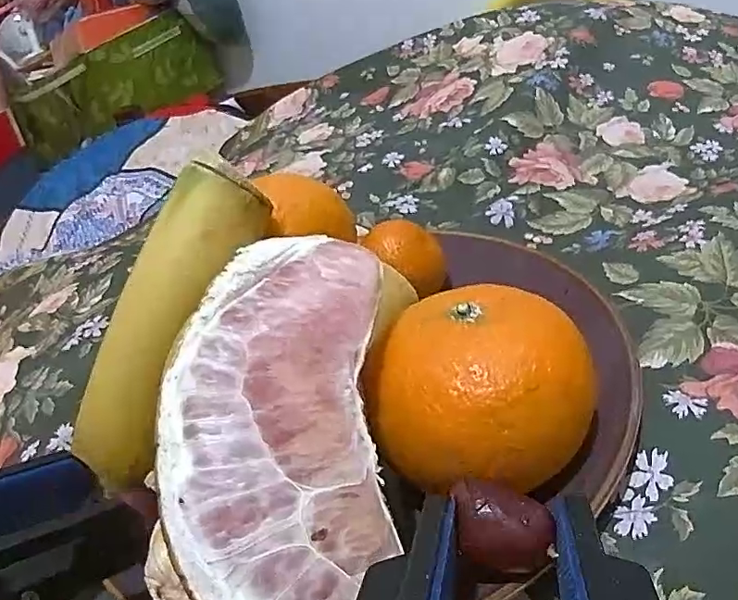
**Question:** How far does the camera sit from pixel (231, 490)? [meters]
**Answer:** approx. 0.108 meters

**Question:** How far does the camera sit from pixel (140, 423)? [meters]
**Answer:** approx. 0.157 meters

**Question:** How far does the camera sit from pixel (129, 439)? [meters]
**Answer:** approx. 0.156 meters

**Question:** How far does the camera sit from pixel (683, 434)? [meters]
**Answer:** approx. 0.141 meters

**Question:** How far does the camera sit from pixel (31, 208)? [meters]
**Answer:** approx. 0.850 meters

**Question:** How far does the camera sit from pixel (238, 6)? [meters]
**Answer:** approx. 1.445 meters

